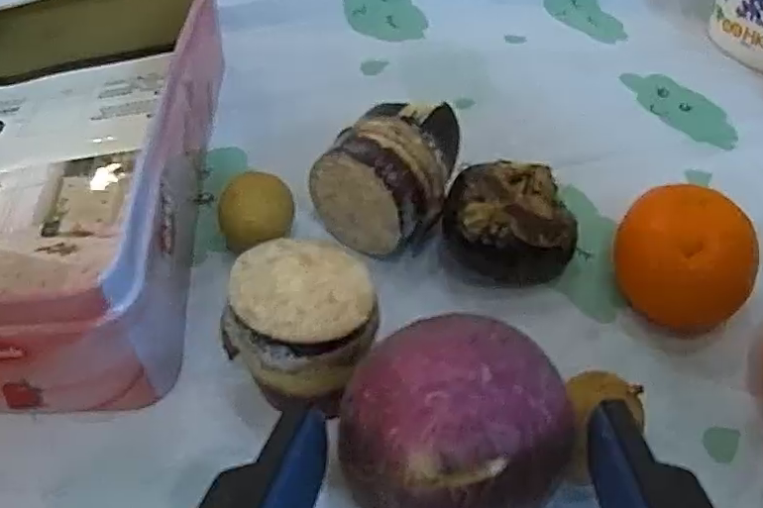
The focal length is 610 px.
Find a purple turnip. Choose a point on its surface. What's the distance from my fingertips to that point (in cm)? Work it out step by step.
Where the fingertips would meet: at (456, 419), depth ≈ 13.1 cm
Purple turnip: at (454, 449), depth ≈ 10.2 cm
Forward = object depth - fingertip depth = 10.2 - 13.1 = -2.9 cm
Right of the fingertips ≈ 0.0 cm
Down from the fingertips ≈ -0.2 cm
Total distance = √(forward² + right² + down²) = √((-2.9)² + 0.0² + (-0.2)²) = 2.9 cm
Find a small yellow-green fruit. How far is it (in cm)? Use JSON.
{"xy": [256, 207], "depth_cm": 18.1}
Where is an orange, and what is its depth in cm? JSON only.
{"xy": [685, 252], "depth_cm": 16.5}
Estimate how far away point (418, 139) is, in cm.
18.6
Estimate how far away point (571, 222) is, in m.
0.188
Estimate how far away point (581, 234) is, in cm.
21.0
